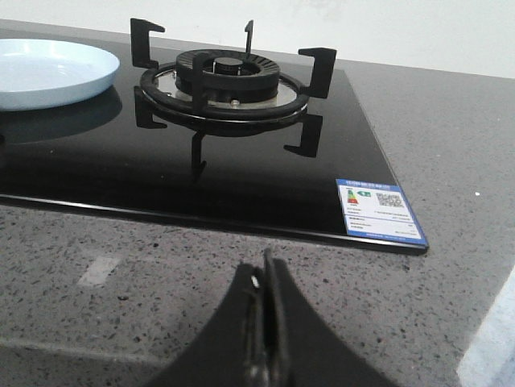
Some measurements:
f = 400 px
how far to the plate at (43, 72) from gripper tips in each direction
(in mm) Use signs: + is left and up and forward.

[+224, +33, +328]

